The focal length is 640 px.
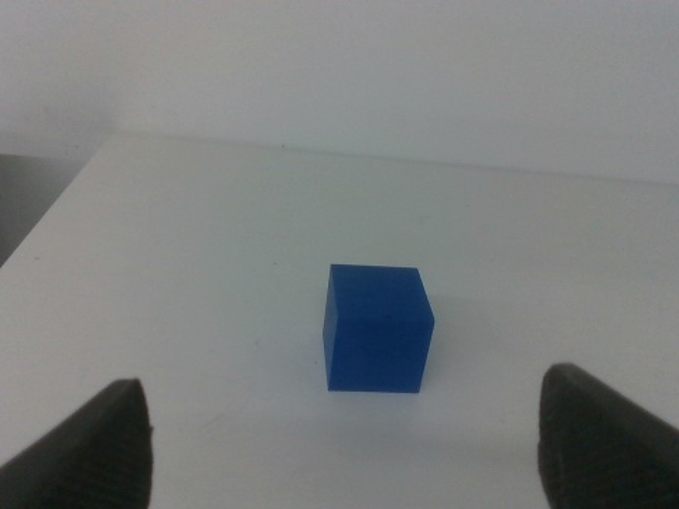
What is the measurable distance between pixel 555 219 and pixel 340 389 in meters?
0.297

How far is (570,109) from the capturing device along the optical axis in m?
0.607

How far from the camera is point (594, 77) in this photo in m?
0.590

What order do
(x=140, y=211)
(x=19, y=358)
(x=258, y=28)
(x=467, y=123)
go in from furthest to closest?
(x=467, y=123), (x=258, y=28), (x=140, y=211), (x=19, y=358)

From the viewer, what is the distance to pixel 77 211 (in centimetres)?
49.4

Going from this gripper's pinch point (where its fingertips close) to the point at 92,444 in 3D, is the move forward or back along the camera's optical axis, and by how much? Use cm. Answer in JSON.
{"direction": "back", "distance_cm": 2.7}

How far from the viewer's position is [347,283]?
339 mm

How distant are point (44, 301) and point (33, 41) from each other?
313 millimetres

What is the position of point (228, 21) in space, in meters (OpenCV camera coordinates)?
(-0.099, -0.208, 0.574)

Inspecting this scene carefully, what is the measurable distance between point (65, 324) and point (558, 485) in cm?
33.1

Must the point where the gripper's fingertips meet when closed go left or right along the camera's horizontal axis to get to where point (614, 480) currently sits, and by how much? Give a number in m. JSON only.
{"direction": "right", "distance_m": 0.036}

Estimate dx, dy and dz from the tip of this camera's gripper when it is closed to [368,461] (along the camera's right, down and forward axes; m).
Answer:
(0.011, 0.070, 0.188)

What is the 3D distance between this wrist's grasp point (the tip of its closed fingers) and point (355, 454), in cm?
20.2

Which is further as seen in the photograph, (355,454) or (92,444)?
(355,454)

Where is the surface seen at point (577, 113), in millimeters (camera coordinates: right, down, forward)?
(225, -133, 609)

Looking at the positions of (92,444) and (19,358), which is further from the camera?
(19,358)

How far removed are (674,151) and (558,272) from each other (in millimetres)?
248

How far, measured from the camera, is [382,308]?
1.054ft

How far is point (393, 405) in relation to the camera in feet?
1.119

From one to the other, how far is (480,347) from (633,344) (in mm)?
100

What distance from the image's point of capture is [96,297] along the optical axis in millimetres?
400

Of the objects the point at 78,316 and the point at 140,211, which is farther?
the point at 140,211

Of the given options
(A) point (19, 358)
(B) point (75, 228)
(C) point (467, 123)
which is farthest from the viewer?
(C) point (467, 123)

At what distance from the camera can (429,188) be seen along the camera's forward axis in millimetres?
587

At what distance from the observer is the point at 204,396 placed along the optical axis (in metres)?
0.335

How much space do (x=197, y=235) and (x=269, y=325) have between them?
0.121m

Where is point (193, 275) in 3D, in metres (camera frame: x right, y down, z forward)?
(-0.099, 0.014, 0.431)
